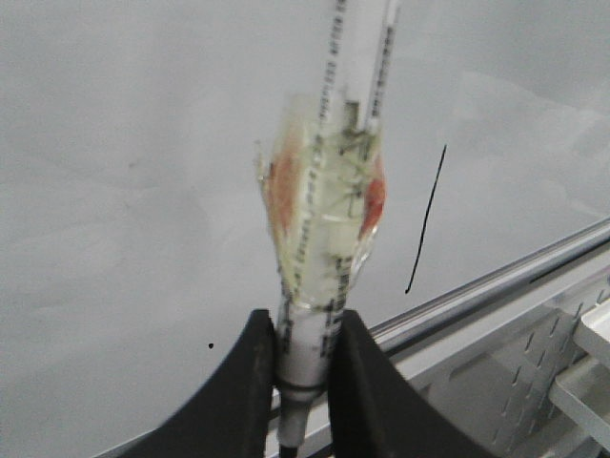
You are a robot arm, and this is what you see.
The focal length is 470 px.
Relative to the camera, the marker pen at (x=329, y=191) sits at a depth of ten centimetres.
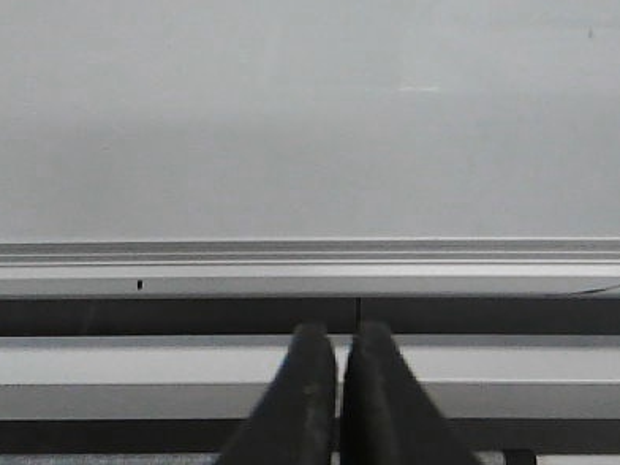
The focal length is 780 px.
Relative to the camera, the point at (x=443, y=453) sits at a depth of eight centimetres.
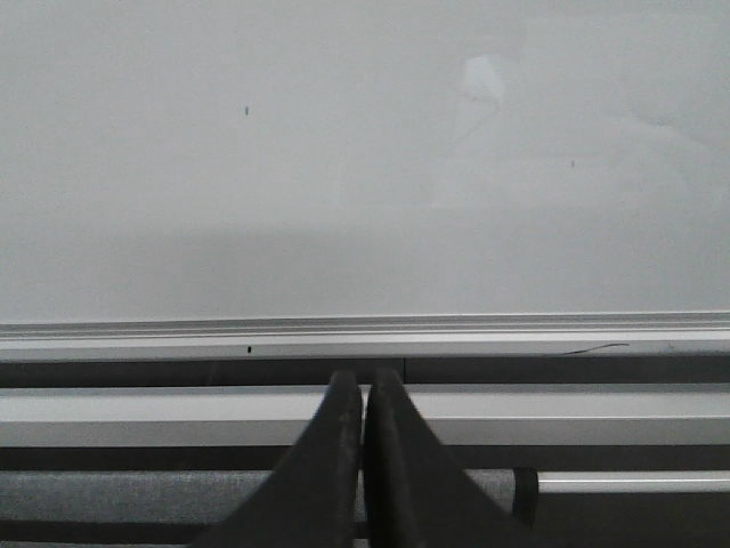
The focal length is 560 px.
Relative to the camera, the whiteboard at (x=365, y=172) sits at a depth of twenty-seven centimetres.
